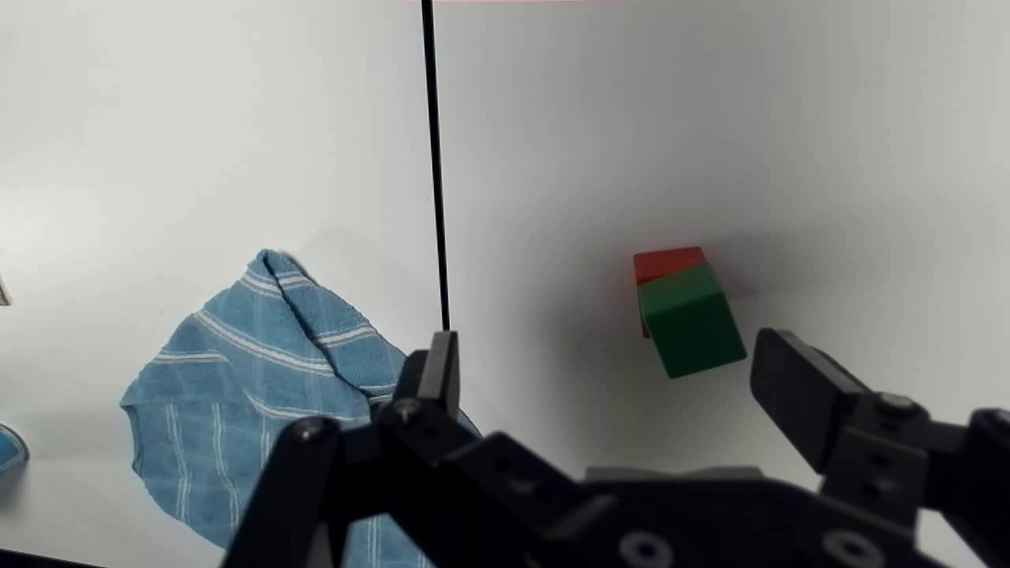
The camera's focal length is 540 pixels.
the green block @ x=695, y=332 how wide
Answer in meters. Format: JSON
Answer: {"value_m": 0.048}
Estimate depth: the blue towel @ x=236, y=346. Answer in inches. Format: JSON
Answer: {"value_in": 18.4}
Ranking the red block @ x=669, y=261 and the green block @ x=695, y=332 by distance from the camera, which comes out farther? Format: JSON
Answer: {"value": "red block"}
